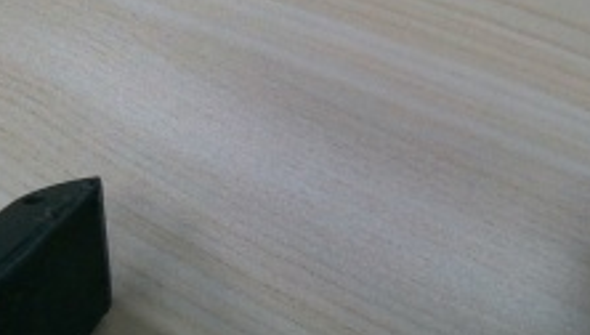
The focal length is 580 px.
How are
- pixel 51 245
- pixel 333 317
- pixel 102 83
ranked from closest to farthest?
pixel 51 245 → pixel 333 317 → pixel 102 83

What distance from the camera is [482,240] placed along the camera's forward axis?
10.4 cm

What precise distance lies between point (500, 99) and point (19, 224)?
9.1cm

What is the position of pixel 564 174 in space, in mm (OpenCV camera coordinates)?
(52, 1, 109)

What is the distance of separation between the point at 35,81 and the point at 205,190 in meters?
0.046

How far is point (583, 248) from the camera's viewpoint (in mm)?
103

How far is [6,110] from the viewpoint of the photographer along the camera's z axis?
0.120 meters

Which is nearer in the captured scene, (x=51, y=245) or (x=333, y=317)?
(x=51, y=245)

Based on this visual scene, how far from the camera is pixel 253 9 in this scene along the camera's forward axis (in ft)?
0.427

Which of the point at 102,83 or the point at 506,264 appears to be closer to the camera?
the point at 506,264

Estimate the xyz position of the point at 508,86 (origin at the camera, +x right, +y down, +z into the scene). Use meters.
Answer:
(0.045, -0.017, 0.118)

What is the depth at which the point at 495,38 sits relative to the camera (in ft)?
0.406

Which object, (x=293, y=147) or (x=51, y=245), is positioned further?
(x=293, y=147)

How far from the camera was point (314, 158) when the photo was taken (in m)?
0.113

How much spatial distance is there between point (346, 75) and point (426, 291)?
4.7cm

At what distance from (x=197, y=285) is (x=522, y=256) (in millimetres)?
58

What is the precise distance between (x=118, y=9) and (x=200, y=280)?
0.219ft

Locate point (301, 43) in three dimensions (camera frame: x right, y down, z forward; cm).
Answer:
(0.2, -2.7, 12.5)

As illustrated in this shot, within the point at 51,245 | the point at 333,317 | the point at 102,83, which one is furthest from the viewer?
the point at 102,83

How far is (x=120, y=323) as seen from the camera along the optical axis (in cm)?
10.1

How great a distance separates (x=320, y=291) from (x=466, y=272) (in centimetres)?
2.6

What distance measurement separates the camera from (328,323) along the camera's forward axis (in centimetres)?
9.9

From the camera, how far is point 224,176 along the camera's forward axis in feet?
0.367
